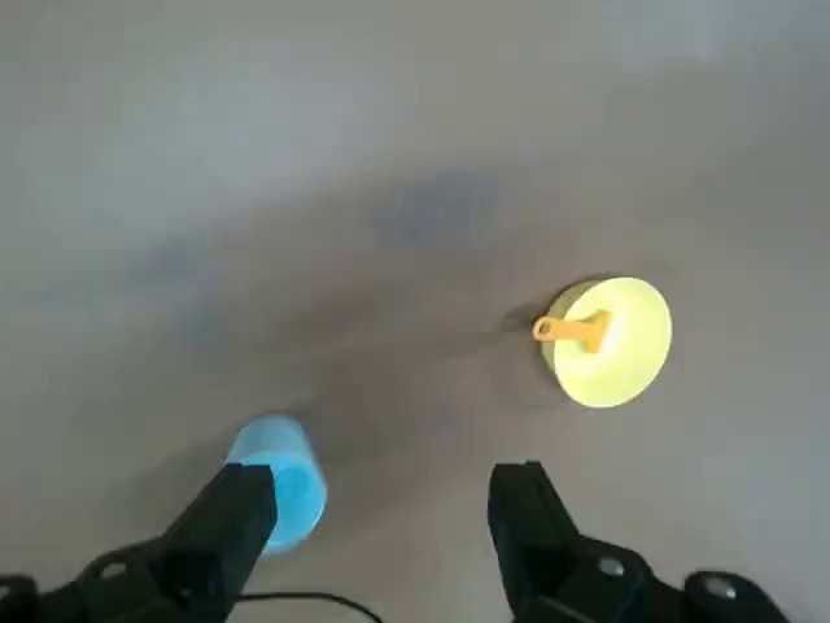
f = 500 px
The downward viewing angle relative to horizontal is 69°.
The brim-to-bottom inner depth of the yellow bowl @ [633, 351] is 3.9 cm.
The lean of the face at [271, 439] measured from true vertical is 8°.
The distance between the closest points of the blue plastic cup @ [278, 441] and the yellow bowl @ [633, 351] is 20.3 cm.
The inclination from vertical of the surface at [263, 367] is 90°.
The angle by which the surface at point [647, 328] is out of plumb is 28°.
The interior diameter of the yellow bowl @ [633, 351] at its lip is 10.9 cm.
